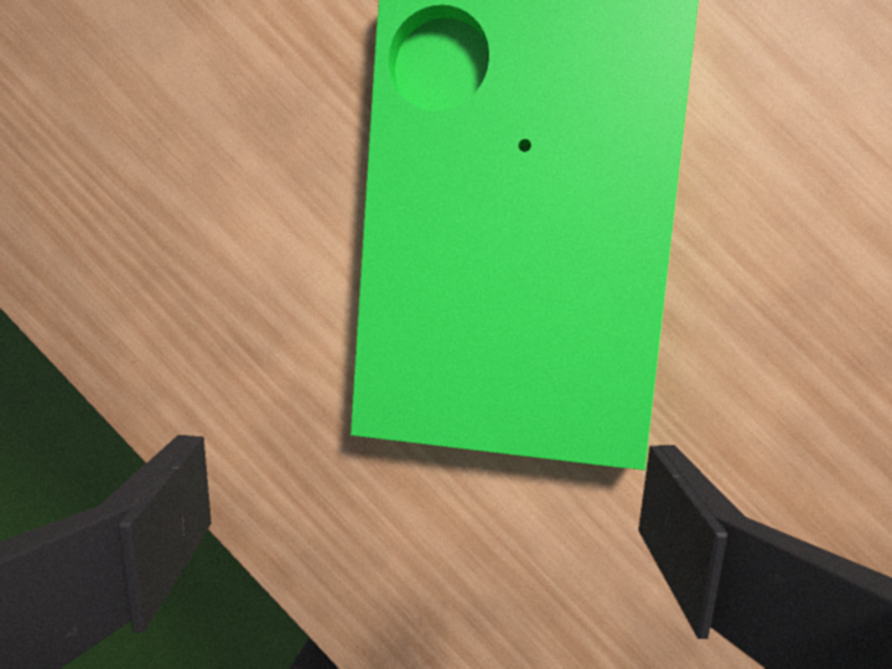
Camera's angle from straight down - 10°
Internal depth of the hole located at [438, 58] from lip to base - 1.4 centimeters
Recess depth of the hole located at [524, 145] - 1.1 centimeters
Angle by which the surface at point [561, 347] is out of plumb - 90°
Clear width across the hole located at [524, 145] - 0.6 centimeters
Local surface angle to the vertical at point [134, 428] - 90°
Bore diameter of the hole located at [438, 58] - 4.6 centimeters
